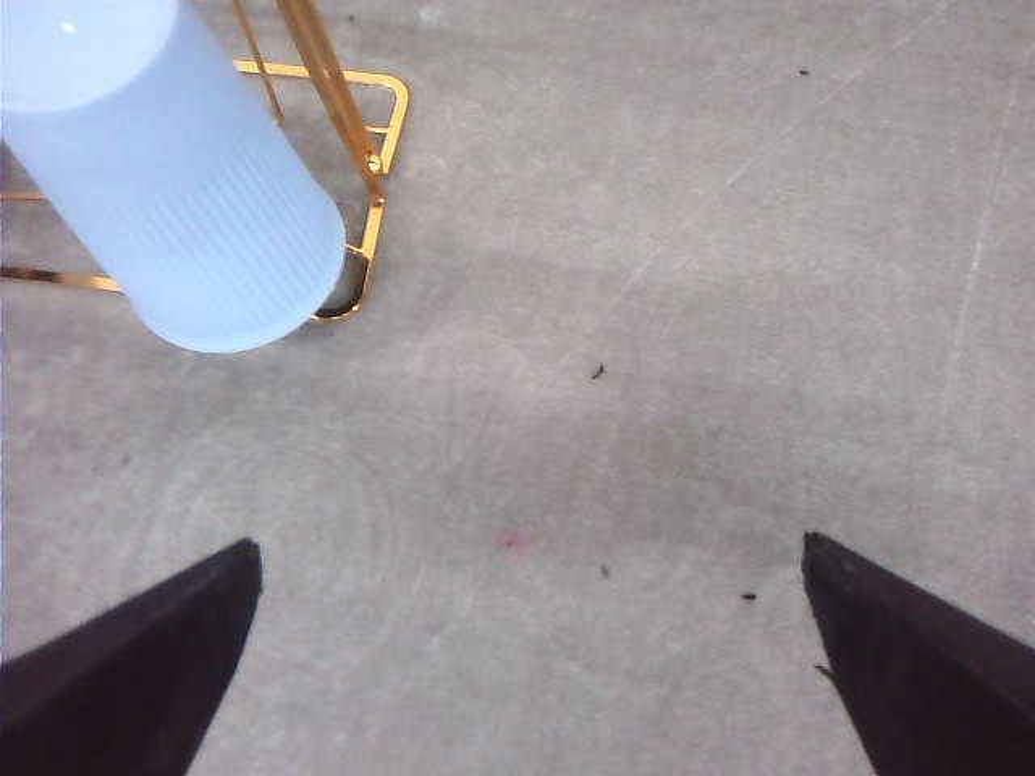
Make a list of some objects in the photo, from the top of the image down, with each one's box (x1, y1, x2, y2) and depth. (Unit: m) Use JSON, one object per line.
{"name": "light blue cup", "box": [0, 0, 344, 352], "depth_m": 0.181}
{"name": "gold wire rack", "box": [0, 0, 409, 322], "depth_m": 0.311}

